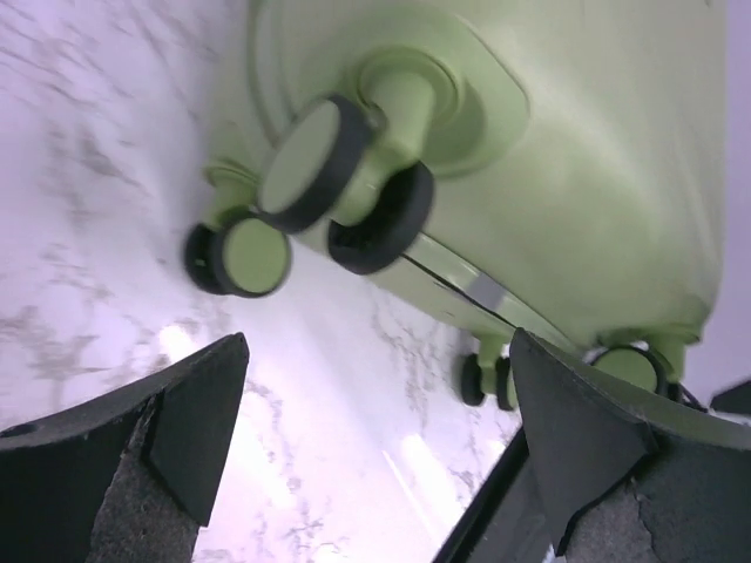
(1) Making a two-panel strip of the luggage located at (507, 161) and the wheel located at (366, 246) arranged as they are in the photo, which panel goes on the left, the wheel located at (366, 246) or the luggage located at (507, 161)?
(1) the luggage
(2) the wheel
Solution: 2
(2) Which direction, left or right, should a viewer glance to move from the wheel located at (366, 246) over to the luggage located at (507, 161) in this picture?
(1) left
(2) right
Solution: 2
(3) Compared with the luggage located at (507, 161), does the wheel located at (366, 246) have more room between it and the photo's bottom edge?
(1) no
(2) yes
Solution: 1
(4) Scrolling through this picture from its lower end, which of the luggage located at (507, 161) or the wheel located at (366, 246) do you come across first?
(1) the luggage
(2) the wheel
Solution: 2
